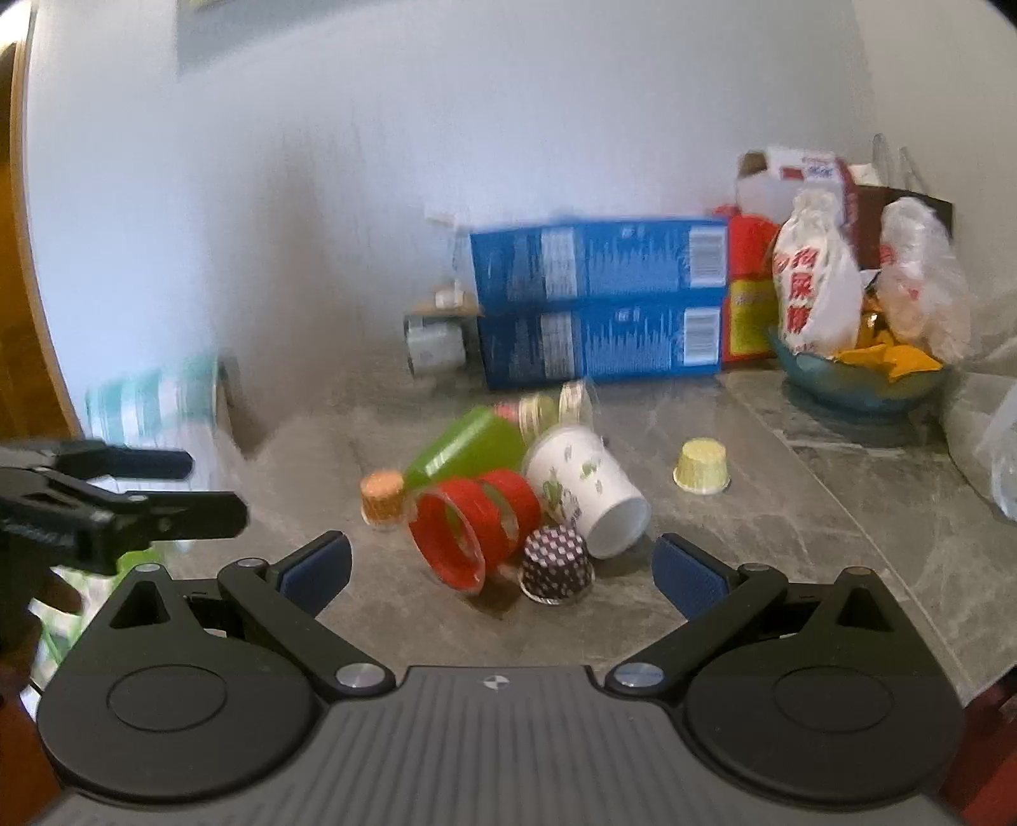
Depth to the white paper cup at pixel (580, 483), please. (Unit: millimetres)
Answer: ~307 millimetres
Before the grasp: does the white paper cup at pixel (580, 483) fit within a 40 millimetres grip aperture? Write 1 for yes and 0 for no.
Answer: 0
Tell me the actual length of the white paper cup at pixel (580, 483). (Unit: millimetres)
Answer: ~101 millimetres
